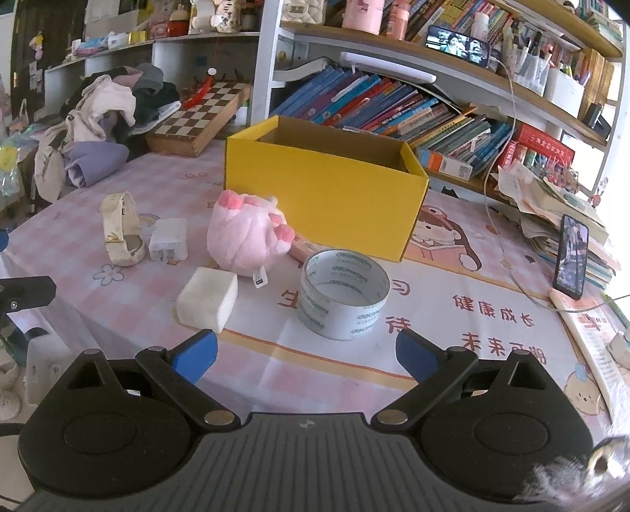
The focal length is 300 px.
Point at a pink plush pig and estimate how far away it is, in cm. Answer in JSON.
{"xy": [245, 232], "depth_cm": 26.5}
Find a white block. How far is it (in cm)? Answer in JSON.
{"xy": [206, 298], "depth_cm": 23.5}
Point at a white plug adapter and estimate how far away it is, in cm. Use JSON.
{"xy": [168, 239], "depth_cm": 29.8}
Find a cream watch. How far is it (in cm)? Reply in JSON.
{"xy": [119, 228], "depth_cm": 24.9}
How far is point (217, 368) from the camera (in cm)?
21.6
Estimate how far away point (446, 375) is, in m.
0.07
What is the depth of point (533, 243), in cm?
50.4
